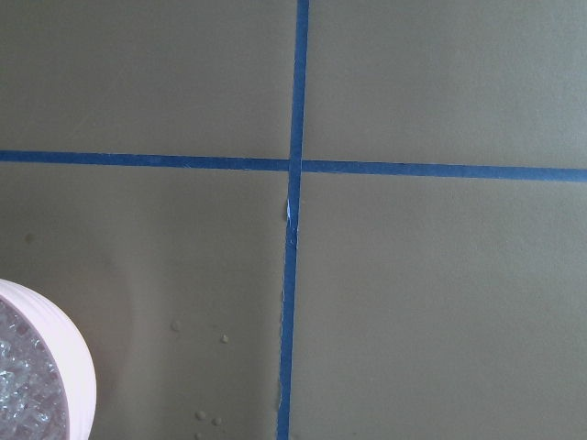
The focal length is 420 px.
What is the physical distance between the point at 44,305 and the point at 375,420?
27.3 cm

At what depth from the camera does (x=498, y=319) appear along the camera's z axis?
0.346m

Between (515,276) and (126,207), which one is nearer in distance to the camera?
(515,276)

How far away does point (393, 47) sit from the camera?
1.159ft

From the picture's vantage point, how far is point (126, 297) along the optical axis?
0.367 meters

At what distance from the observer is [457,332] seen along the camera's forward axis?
34.8 centimetres

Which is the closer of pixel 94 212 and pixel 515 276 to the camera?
pixel 515 276

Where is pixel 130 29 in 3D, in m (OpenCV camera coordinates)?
(-0.143, -0.165, 0.369)

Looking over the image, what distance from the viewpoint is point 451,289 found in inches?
13.74

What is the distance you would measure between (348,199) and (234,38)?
0.169 metres

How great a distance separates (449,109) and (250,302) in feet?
0.757

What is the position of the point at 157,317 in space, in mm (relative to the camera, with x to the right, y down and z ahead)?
(-118, 85, 365)

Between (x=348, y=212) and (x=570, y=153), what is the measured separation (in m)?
0.185

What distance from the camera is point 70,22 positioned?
373 mm

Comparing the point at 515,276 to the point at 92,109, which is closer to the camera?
the point at 515,276

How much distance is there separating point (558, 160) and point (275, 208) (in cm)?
23.4

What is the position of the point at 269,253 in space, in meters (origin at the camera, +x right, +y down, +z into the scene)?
(-0.022, 0.030, 0.359)

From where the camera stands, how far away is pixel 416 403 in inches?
13.77

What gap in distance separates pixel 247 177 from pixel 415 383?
222 mm

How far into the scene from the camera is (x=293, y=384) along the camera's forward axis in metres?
0.357

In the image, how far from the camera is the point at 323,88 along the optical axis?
35.7 centimetres
